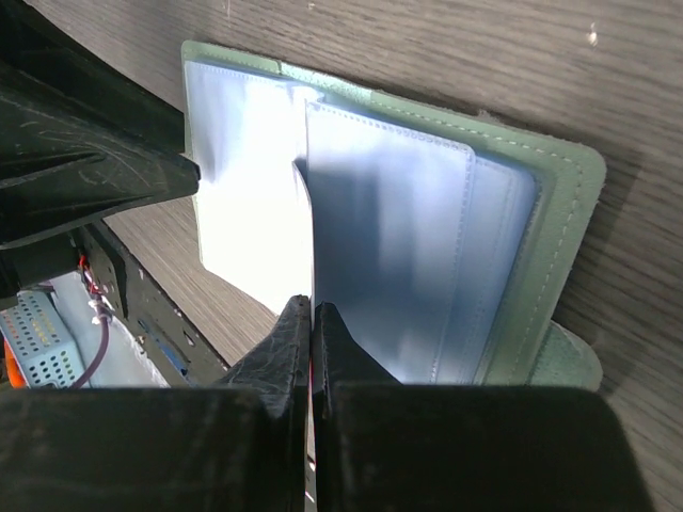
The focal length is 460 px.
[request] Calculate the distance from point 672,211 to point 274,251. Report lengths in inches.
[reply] 5 inches
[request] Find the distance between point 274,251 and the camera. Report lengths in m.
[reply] 0.18 metres
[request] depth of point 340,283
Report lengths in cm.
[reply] 15 centimetres
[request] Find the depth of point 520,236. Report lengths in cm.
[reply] 10 centimetres
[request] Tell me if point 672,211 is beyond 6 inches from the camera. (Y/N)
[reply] N
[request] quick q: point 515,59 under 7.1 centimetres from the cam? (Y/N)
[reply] N
